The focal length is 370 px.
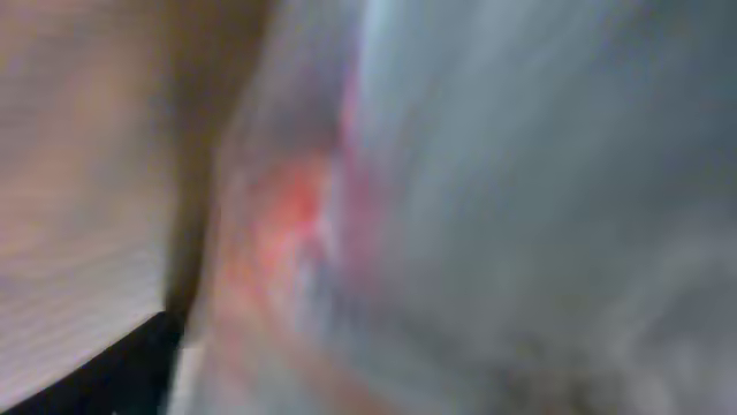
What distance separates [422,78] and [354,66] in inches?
0.61

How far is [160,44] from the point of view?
0.243ft

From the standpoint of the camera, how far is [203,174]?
0.09m

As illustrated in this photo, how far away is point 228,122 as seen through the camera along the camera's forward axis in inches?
3.19

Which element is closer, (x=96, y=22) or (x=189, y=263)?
(x=96, y=22)

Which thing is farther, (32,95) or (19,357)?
(19,357)

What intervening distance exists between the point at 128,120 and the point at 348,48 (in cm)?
5.0

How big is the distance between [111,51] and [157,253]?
0.05m

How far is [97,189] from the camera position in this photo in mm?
85

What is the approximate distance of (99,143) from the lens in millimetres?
81

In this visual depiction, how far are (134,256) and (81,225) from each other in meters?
0.01

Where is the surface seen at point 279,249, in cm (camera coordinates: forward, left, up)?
(9.5, 2.2, -1.1)

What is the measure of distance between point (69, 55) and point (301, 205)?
56 mm

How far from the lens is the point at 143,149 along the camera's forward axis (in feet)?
0.27

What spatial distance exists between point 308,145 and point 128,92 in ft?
0.13

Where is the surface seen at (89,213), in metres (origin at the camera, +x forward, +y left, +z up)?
(0.088, 0.065, -0.002)

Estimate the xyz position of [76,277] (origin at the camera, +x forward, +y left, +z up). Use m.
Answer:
(0.094, 0.073, -0.018)

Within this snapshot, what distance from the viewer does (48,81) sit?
7.7 cm

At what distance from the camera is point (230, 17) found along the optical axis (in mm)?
73

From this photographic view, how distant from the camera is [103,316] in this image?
0.323 ft
